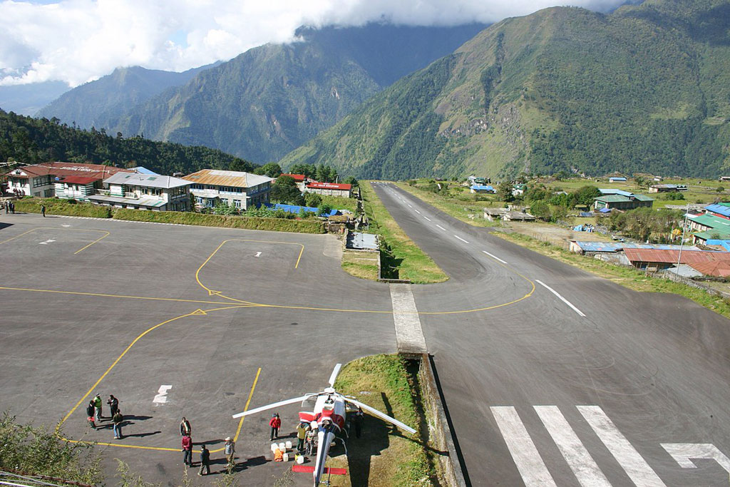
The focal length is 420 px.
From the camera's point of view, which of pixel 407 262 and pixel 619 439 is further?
pixel 407 262

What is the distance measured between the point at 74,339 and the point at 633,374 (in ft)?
113

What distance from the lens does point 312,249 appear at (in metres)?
45.9

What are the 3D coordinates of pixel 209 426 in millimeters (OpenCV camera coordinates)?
(-7207, 8444, 19312)

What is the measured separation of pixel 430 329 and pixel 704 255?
142 ft

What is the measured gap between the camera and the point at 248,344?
2645 centimetres

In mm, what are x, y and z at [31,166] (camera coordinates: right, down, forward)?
(-53744, -12416, 67312)

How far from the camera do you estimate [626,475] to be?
18062 millimetres

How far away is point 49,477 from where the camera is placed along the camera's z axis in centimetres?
1113

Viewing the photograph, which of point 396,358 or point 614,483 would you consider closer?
point 614,483

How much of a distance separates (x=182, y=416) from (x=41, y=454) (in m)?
8.07

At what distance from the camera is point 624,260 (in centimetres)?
5303

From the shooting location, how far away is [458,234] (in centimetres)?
7075

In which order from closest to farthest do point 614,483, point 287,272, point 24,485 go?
1. point 24,485
2. point 614,483
3. point 287,272

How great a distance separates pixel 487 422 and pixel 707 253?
48.9m

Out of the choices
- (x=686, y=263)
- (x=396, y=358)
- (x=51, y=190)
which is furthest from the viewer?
(x=51, y=190)

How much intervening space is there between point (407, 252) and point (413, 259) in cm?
469

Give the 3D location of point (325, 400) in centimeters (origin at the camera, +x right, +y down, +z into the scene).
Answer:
(-179, 708, 1884)

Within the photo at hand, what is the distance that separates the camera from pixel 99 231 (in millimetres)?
46969

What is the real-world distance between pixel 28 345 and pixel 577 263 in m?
52.7

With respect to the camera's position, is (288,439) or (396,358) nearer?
(288,439)

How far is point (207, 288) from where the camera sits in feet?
114

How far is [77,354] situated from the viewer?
957 inches
